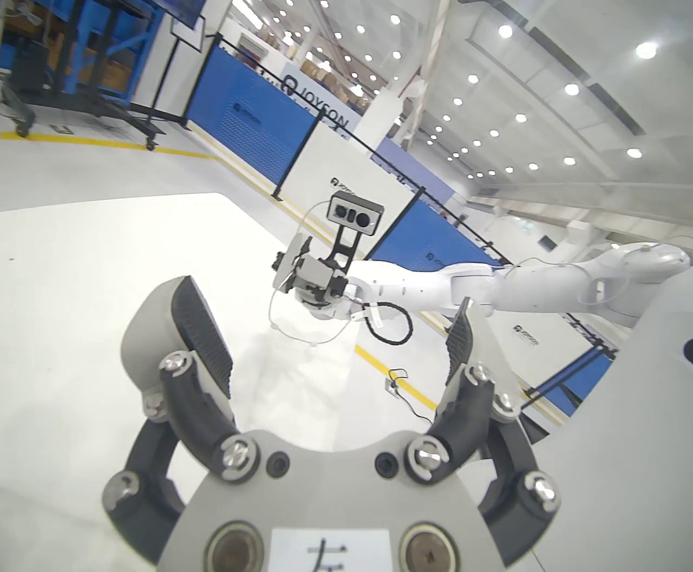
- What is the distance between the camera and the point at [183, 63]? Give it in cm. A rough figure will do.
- Approximately 258 centimetres.
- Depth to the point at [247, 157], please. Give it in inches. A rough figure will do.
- Approximately 123 inches.
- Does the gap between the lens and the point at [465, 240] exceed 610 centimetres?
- No.
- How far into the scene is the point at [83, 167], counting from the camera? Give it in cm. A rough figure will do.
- Approximately 148 centimetres.
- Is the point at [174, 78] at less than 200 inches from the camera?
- Yes.
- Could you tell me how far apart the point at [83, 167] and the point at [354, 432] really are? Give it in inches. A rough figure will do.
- Approximately 89 inches.
